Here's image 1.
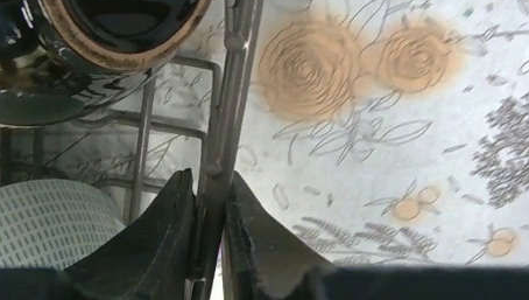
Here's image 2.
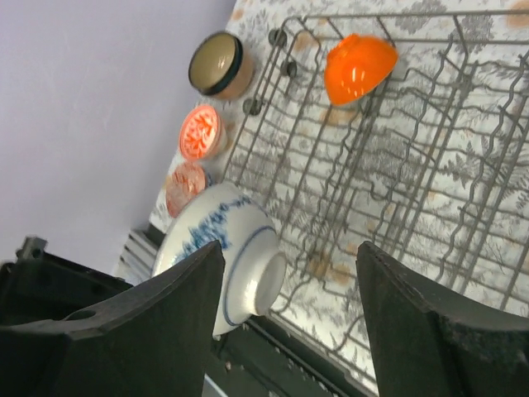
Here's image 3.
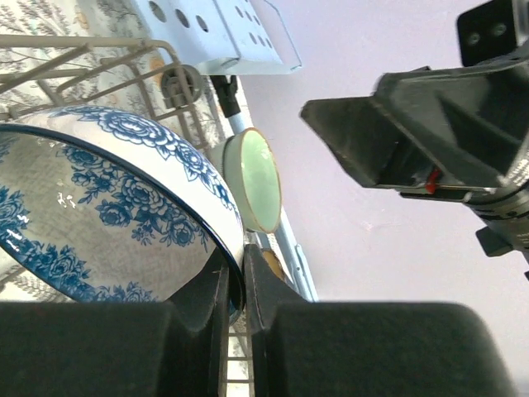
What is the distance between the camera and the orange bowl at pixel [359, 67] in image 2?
Approx. 0.477m.
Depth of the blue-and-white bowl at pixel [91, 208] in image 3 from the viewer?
Approx. 0.172m.
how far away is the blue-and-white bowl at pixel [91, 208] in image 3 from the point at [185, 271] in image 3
Approx. 0.057m.
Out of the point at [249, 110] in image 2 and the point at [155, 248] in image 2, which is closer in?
The point at [249, 110] in image 2.
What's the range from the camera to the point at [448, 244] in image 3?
Approx. 0.716m.
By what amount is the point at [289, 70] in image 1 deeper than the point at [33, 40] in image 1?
Approx. 0.089m.
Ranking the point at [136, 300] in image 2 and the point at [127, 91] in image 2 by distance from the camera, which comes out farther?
The point at [127, 91] in image 2.
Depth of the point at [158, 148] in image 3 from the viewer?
Approx. 0.107m.
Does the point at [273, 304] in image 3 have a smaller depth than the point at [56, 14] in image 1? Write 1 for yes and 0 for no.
1
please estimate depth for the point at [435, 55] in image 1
Approx. 0.203m.
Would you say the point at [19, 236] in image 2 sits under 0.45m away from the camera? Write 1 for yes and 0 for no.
0
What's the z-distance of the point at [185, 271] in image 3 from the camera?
Approx. 0.174m.
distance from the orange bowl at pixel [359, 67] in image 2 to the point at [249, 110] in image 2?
Approx. 0.256m.
